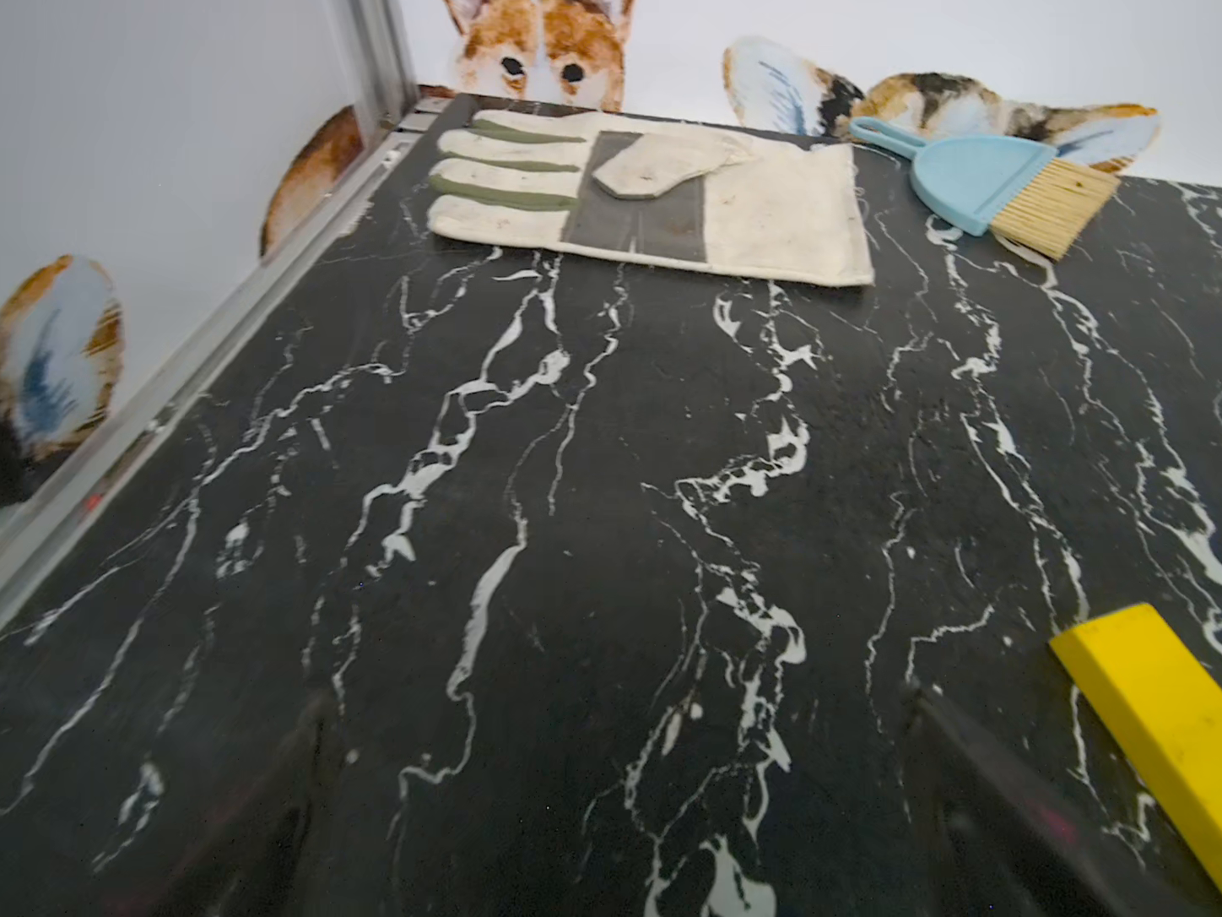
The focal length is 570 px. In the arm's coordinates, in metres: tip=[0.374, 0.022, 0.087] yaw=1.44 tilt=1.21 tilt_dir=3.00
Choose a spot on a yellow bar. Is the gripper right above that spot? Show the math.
Yellow bar: at (1220, 765)
Where the gripper would land: (613, 806)
Offset right in the image ≈ 0.159 m
Offset up in the image ≈ 0.007 m
Image right, in the arm's axes = (cos(yaw), sin(yaw)) = (cos(1.44), sin(1.44)) = (0.130, 0.991)
Image up, in the arm's axes = (-sin(yaw), cos(yaw)) = (-0.991, 0.130)
Move = offset right × image right + offset up × image up = 0.159 × (0.130, 0.991) + 0.007 × (-0.991, 0.130) = (0.014, 0.158) m
Goal = tip + move = (0.374, 0.022) + (0.014, 0.158) = (0.388, 0.180) m
Length of the move = √(0.014² + 0.158²) = 0.159 m
Lined up (within 0.02 m)? 0.159 ≥ 0.02, so no
